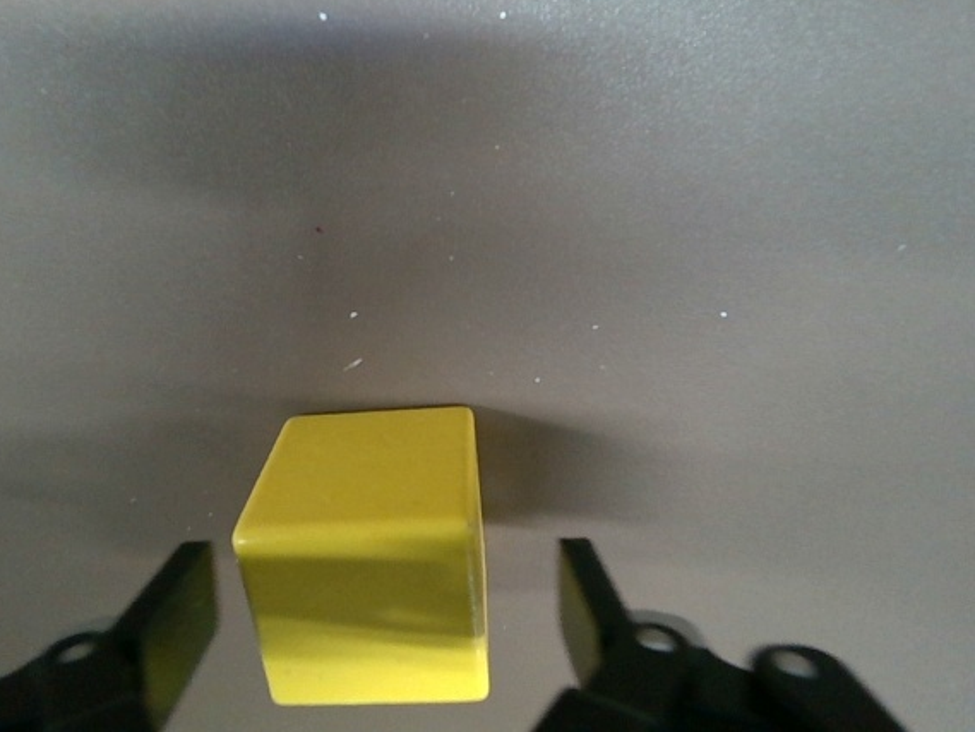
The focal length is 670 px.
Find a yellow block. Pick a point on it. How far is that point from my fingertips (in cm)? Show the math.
Where the fingertips would meet: pixel (387, 564), depth ≈ 16.4 cm
Yellow block: pixel (360, 527), depth ≈ 14.1 cm
Ahead = object depth - fingertip depth = 14.1 - 16.4 = -2.3 cm
Right of the fingertips ≈ -0.4 cm
Down from the fingertips ≈ -1.6 cm
Total distance = √(ahead² + right² + down²) = √((-2.3)² + (-0.4)² + (-1.6)²) = 2.8 cm
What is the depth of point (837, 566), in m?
0.197
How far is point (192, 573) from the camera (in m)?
0.144
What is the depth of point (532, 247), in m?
0.168
